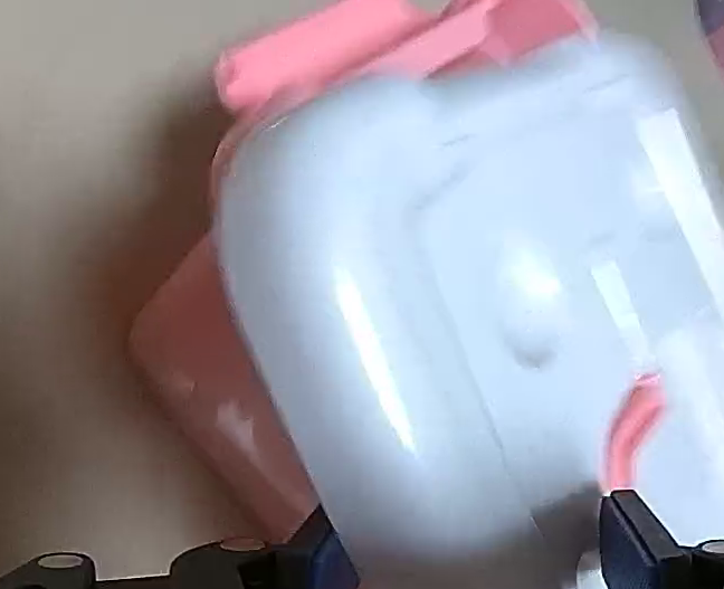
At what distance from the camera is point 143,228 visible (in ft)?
1.125

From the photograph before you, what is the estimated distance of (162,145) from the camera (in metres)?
0.360

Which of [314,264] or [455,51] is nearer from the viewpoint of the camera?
[314,264]

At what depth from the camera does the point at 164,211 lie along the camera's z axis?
0.351 m

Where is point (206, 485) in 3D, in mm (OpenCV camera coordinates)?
(-64, 76, 326)

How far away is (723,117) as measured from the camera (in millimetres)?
705

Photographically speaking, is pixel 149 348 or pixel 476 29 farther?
pixel 149 348

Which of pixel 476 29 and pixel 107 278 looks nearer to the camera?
pixel 476 29

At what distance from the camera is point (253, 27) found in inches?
16.16

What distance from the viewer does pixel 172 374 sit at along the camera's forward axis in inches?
11.78

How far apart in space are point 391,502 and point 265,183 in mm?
49

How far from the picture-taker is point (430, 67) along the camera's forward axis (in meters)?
0.250

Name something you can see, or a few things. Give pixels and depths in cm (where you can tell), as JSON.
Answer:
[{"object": "pink bin", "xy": [203, 359], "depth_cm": 27.6}, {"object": "white lid", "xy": [505, 303]}]

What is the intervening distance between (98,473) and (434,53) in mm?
194

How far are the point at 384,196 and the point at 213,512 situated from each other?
0.772 feet

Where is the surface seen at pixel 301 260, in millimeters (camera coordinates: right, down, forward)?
(-8, -5, 114)

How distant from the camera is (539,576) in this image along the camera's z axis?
4.94 inches
